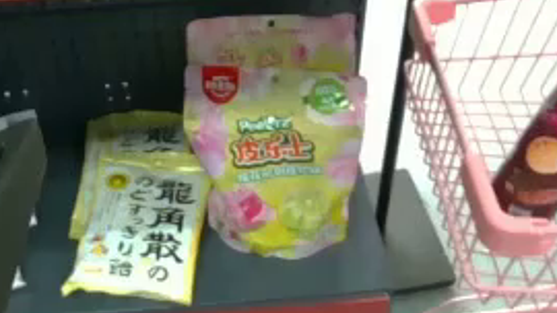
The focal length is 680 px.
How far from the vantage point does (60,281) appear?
2.264 ft

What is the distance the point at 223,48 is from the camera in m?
0.681

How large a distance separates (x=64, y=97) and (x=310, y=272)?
374mm

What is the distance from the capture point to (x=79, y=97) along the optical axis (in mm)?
828

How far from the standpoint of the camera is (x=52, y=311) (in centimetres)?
66.7

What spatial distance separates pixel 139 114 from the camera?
2.777 feet

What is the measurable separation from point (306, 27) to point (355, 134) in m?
0.133

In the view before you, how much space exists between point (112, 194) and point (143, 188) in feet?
0.113

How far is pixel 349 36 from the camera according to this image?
0.700m

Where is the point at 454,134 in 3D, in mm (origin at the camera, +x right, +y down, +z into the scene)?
(148, -18, 580)

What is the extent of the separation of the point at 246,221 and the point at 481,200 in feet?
0.868

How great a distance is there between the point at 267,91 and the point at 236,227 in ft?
0.502

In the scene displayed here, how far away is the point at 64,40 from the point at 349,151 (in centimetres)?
36.1

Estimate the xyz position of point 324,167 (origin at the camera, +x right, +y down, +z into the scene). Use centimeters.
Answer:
(4.3, 1.1, 65.4)

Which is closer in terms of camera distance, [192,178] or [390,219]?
[192,178]

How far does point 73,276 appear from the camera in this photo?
2.215 ft

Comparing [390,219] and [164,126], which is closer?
[164,126]

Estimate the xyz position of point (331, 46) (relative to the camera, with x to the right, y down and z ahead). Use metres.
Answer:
(0.053, -0.113, 0.700)

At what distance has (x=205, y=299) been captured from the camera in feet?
2.235

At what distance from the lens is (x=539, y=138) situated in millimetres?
580
